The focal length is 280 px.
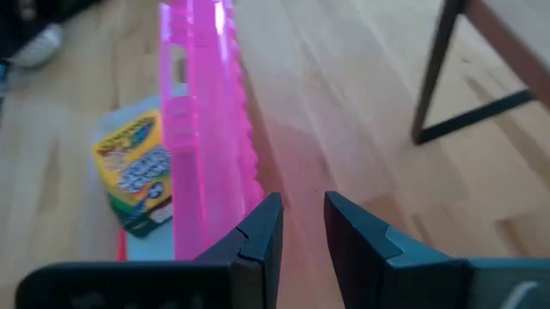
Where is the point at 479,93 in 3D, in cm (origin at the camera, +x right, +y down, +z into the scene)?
(16.2, -5.1, 22.6)

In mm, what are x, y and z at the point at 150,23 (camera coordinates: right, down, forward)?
(-184, -189, 394)

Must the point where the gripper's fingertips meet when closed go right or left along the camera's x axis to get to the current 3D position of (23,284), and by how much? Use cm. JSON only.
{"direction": "left", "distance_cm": 4.3}

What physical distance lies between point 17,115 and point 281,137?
42.5cm

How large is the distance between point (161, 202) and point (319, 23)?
9.58 inches

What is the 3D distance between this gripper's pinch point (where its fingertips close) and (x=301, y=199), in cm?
13.0

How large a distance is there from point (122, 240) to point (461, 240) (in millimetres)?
300

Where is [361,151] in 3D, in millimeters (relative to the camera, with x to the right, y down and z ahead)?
(69, -4, 239)

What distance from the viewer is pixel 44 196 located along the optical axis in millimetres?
338

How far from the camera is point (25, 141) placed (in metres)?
0.387

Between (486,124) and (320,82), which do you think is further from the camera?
(320,82)

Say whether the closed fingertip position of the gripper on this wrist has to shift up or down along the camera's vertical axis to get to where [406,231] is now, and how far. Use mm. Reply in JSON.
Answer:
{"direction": "down", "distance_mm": 38}

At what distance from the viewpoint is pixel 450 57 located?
9.57 inches

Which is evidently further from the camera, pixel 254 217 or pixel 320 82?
pixel 320 82

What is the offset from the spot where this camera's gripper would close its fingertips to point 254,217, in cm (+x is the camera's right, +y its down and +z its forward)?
(-1.8, -0.1, -2.9)

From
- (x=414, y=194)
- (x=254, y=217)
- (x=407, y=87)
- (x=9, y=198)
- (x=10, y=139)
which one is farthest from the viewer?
(x=10, y=139)

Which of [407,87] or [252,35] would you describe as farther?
[252,35]

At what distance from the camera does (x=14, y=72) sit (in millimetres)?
459

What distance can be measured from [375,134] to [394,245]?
189 millimetres

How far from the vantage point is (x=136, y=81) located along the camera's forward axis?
0.360 m

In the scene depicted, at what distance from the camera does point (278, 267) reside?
0.084 m

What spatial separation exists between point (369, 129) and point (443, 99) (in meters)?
0.065

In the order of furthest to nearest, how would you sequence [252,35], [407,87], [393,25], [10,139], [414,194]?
1. [10,139]
2. [252,35]
3. [393,25]
4. [407,87]
5. [414,194]

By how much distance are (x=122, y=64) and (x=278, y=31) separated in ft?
0.738

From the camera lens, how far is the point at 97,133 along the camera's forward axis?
1.141ft

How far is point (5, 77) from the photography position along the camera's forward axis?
461mm

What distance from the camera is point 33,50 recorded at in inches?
16.44
